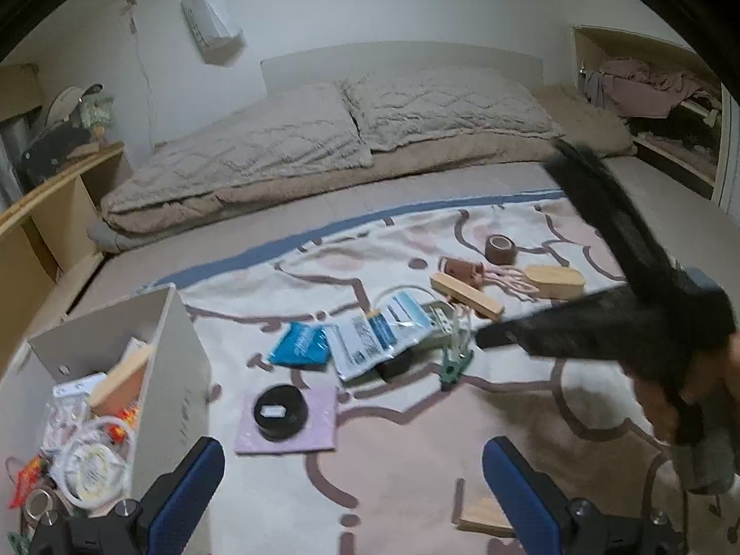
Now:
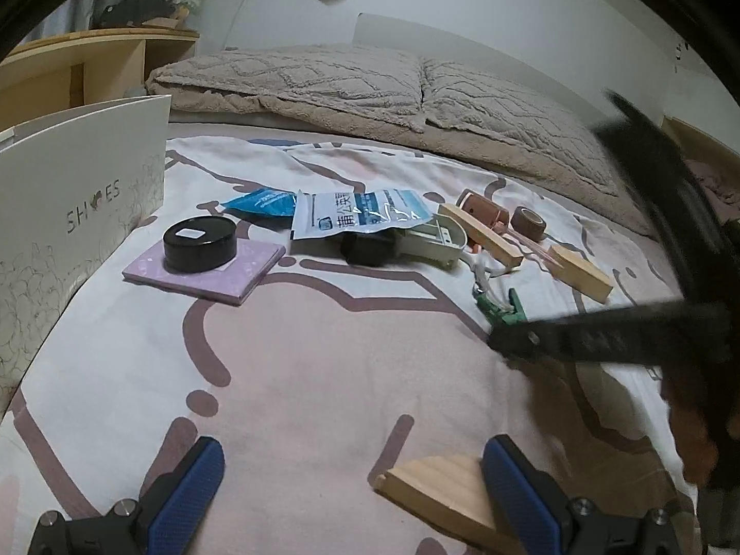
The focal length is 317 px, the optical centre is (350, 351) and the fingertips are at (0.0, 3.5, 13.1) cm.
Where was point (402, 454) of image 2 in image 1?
[464, 503]
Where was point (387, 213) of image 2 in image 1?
[399, 332]
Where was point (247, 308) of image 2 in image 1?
[341, 449]
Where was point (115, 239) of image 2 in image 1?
[204, 423]
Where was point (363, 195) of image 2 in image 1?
[375, 320]
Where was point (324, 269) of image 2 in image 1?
[372, 395]
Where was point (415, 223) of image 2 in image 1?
[422, 334]
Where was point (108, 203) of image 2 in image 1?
[191, 407]
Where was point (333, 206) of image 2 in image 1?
[358, 339]
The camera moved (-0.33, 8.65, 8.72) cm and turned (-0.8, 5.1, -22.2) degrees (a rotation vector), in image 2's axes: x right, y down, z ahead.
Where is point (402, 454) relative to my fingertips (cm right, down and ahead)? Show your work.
In image 1: (464, 503)
Lens distortion: too large to triangulate
Depth by eye ≈ 11.7 cm
Right of the camera ≈ 2.0 cm
Down from the camera ≈ 4.0 cm
Offset = (right, down, depth) - fingertips = (2.0, 4.0, 11.7) - (0.0, 3.5, 13.1) = (2.0, 0.5, -1.4) cm
Between the fingers? maybe
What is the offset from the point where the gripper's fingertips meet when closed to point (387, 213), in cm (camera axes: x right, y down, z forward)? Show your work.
In image 1: (399, 332)
Lens distortion: too large to triangulate
Depth by eye ≈ 20.3 cm
Right of the camera ≈ 2.5 cm
Down from the camera ≈ -9.5 cm
Offset = (right, down, depth) - fingertips = (2.5, -9.5, 20.3) - (0.0, 3.5, 13.1) = (2.5, -13.0, 7.2) cm
Between the fingers? no
